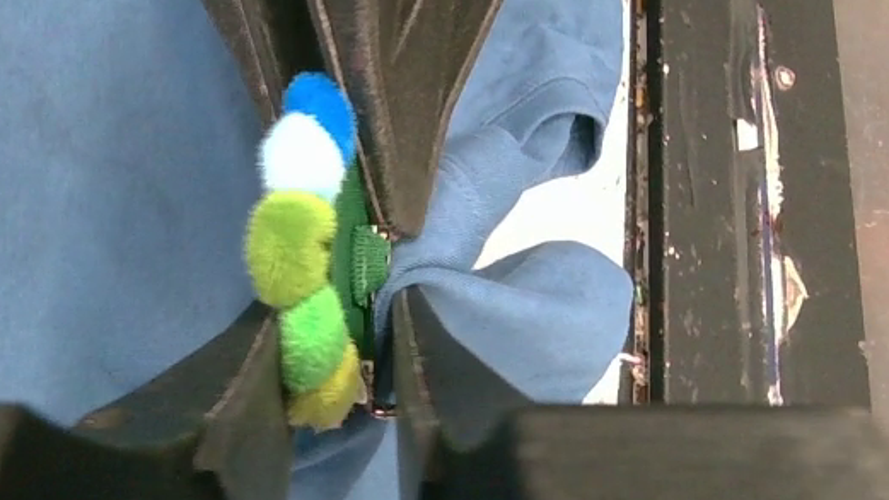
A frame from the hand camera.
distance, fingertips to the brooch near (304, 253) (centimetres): 5
